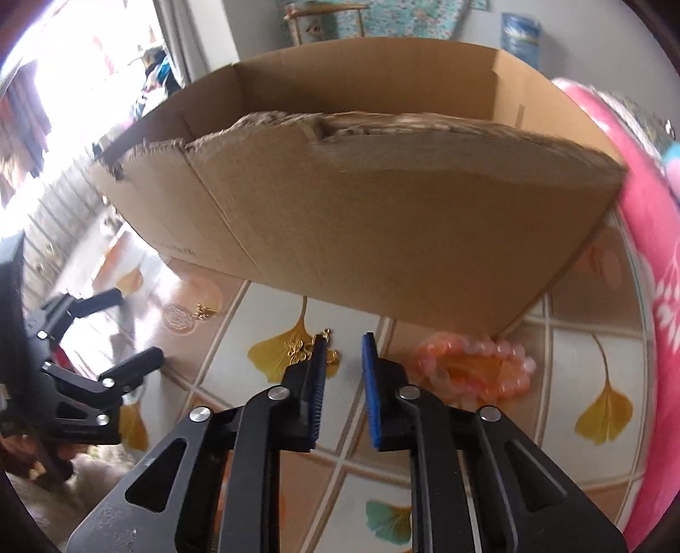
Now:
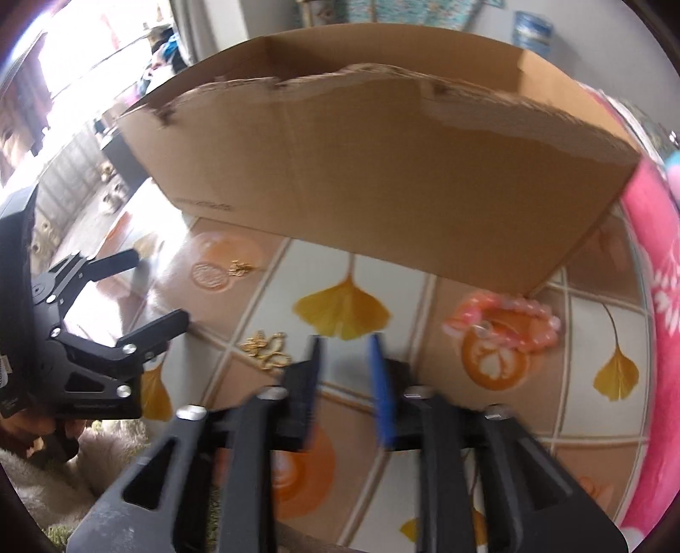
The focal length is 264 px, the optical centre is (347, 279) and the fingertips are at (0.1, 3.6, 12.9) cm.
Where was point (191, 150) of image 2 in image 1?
[144, 201]
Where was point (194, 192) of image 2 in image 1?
[160, 236]
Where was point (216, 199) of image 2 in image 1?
[178, 244]
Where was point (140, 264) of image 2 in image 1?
[122, 302]
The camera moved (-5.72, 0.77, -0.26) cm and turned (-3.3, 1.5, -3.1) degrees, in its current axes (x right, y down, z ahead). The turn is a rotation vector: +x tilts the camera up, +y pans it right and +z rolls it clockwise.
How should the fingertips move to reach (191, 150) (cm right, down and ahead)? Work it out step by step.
Match in image 1: (144, 201)
Lens distortion: too large to triangulate
Estimated depth: about 12.4 cm
Right of the camera: about -9.4 cm
Down from the camera: about -7.8 cm
From the fingertips = (right, down, depth) - fingertips = (-9.4, -7.8, 12.4) - (0.1, 3.6, 12.9) = (-9.5, -11.4, -0.5) cm
If I closed now, would that point be between the fingertips? no
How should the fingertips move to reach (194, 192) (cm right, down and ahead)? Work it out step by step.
Match in image 1: (160, 236)
Lens distortion: too large to triangulate
Estimated depth: about 17.2 cm
Right of the camera: about -11.9 cm
Down from the camera: about -6.8 cm
From the fingertips = (right, down, depth) - fingertips = (-11.9, -6.8, 17.2) - (0.1, 3.6, 12.9) = (-12.0, -10.4, 4.3) cm
If I closed now, would that point be between the fingertips? no
